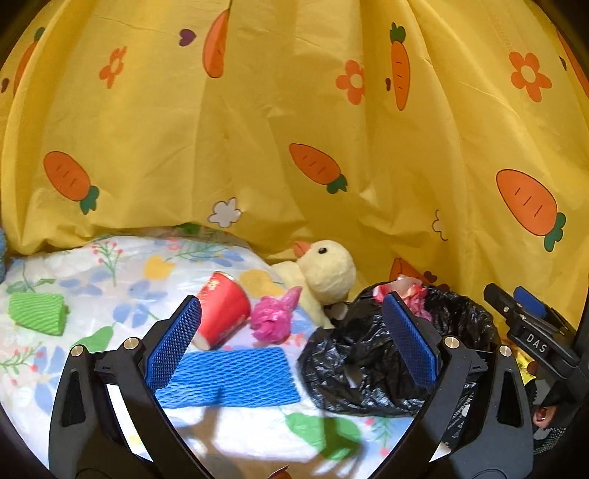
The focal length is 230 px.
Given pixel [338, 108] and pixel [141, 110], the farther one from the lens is pixel [338, 108].
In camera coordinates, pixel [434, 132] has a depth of twenty-nine centimetres.
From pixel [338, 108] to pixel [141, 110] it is thirty-five centimetres.
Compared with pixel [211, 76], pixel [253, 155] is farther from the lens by seventeen centimetres.
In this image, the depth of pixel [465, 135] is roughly twenty-six centimetres.
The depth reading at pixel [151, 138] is twenty-eight centimetres.
